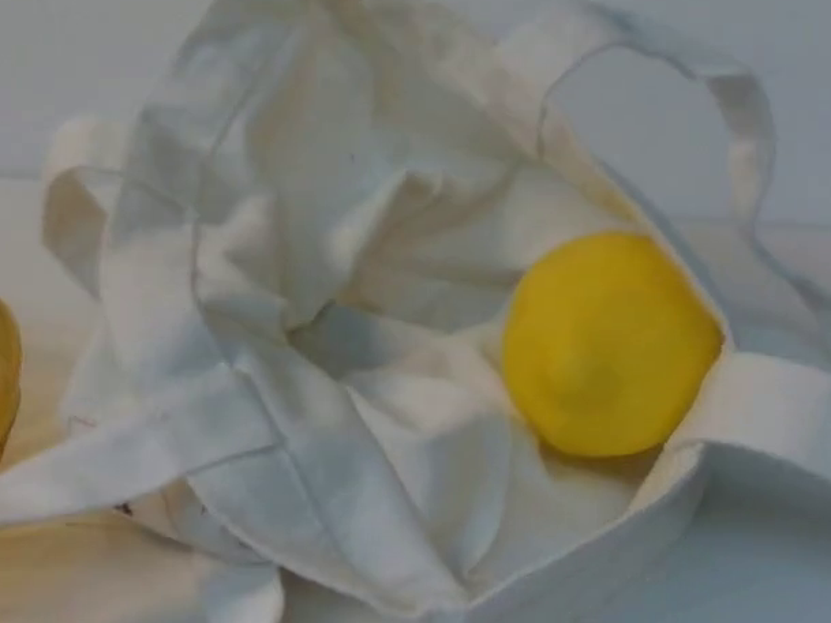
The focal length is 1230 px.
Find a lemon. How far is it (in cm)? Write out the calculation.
Position in the image: (609, 330)
Edge pixels: (521, 412), (689, 283)
Size in the image = √((689 − 521)² + (412 − 283)²) = 212 px
Real size ≈ 6.0 cm
Depth = focal length × real size / size in the image = 1230 × 6.0 / 212 = 34.8 cm
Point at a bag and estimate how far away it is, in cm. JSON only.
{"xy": [355, 173], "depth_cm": 46.8}
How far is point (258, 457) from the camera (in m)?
0.327
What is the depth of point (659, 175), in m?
0.577
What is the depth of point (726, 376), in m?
0.316
